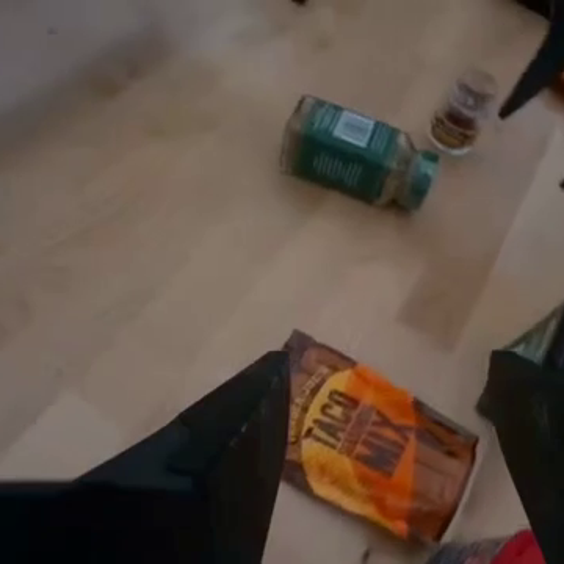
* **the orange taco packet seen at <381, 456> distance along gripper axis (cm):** 12
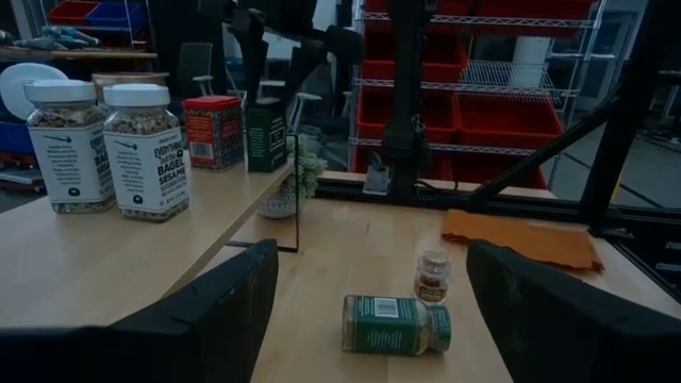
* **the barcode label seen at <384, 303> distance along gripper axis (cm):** 20
